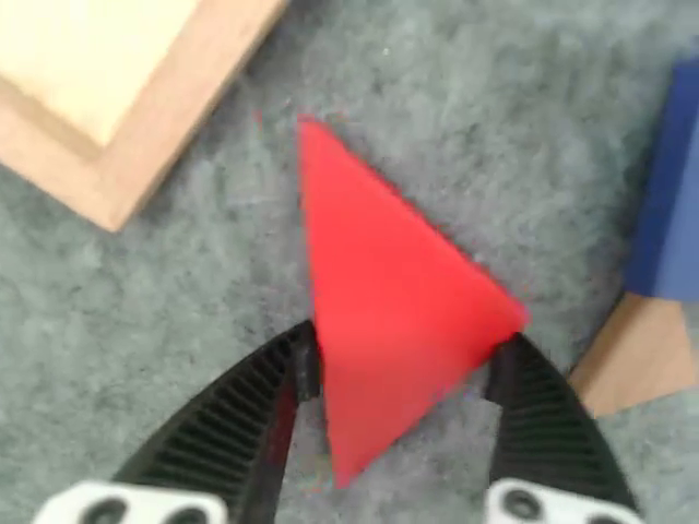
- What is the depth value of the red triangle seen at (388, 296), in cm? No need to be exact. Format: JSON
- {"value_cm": 12}
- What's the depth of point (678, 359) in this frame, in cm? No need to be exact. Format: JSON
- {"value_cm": 14}
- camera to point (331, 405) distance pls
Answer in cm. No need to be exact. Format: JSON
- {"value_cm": 13}
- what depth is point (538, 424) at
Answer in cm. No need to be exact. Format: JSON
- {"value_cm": 9}
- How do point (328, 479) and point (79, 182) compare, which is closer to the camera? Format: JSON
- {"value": "point (79, 182)"}
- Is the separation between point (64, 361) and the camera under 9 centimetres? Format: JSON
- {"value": false}
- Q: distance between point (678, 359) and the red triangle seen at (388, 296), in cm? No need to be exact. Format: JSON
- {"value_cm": 9}
